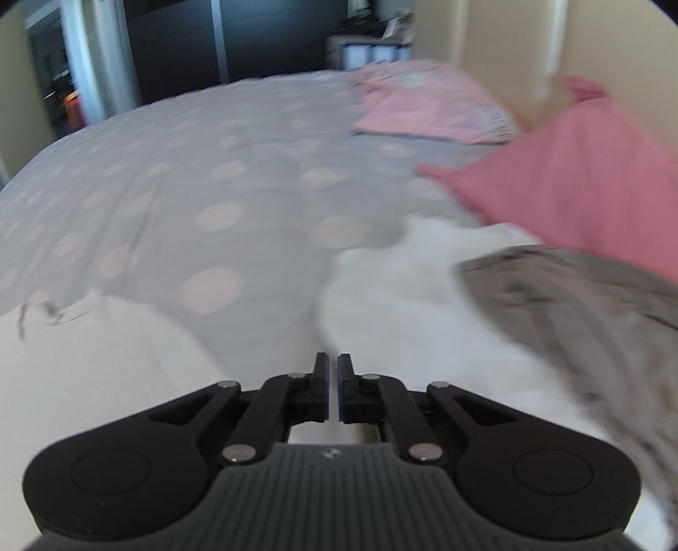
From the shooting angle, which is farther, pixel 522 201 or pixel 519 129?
pixel 519 129

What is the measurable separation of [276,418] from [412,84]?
881 mm

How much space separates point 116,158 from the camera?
648mm

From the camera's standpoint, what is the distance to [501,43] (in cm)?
58.2

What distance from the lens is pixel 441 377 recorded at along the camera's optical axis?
19.5cm

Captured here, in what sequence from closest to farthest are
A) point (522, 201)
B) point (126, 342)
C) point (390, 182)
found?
1. point (126, 342)
2. point (522, 201)
3. point (390, 182)

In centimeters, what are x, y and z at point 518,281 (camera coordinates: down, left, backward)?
(-0.4, -15.5, -23.5)

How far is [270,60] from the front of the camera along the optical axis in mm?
1645

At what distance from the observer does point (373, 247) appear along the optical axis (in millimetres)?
394

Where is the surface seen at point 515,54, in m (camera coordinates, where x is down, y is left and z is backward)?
(-0.595, -0.462, -0.548)

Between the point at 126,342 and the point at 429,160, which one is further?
the point at 429,160

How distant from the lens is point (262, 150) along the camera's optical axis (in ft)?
1.926

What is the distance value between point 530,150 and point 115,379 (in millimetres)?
634

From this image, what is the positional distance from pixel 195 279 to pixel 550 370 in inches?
14.69

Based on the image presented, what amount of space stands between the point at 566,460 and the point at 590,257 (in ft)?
1.108

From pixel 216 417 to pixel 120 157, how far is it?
872mm

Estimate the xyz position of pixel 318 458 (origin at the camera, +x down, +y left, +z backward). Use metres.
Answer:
(0.033, 0.003, -0.054)

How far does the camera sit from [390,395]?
0.085 metres

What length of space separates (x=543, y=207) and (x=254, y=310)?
382 mm

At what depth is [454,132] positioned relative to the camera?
605 mm

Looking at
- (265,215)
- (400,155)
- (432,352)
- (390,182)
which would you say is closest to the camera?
(432,352)

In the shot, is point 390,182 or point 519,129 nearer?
point 390,182

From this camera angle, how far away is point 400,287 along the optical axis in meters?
0.266
